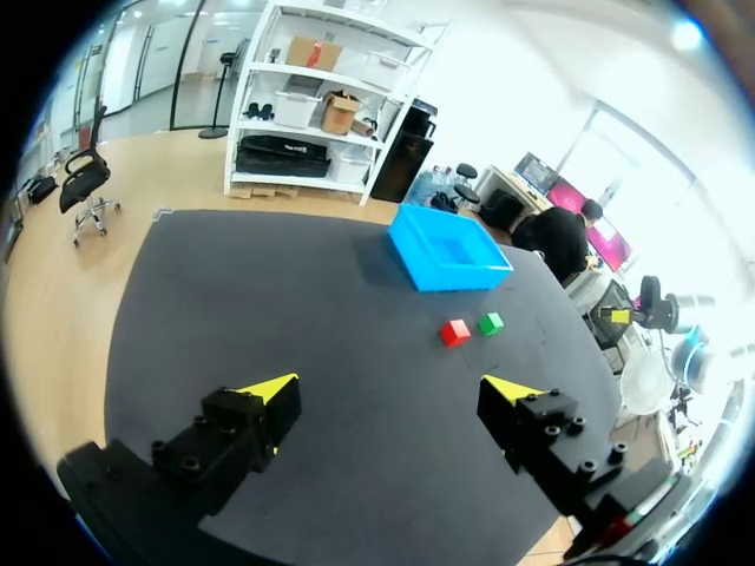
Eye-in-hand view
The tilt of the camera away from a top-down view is 49 degrees.
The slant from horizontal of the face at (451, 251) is 2 degrees.
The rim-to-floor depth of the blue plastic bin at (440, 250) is 0.064 m.
